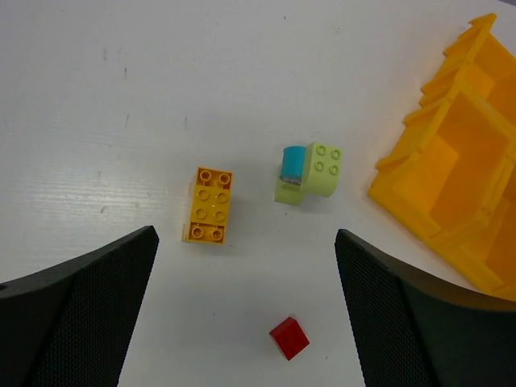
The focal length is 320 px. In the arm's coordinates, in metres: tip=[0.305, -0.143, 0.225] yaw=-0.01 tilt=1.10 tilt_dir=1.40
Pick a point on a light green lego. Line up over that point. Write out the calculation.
Light green lego: pixel (323, 159)
Going straight down, the gripper lands at: (207, 244)
Error right in the picture ≈ 0.108 m
Error up in the picture ≈ 0.084 m
Picture right, in the arm's axes = (cos(yaw), sin(yaw)) = (cos(-0.01), sin(-0.01)) = (1.000, -0.010)
Picture up, in the arm's axes = (-sin(yaw), cos(yaw)) = (0.010, 1.000)
Move = error right × picture right + error up × picture up = 0.108 × (1.000, -0.010) + 0.084 × (0.010, 1.000) = (0.109, 0.083) m
New position = tip + move = (0.305, -0.143) + (0.109, 0.083) = (0.414, -0.060) m
Distance to move = √(0.109² + 0.083²) = 0.137 m
Already lined up (within 0.02 m)? 0.137 ≥ 0.02, so no
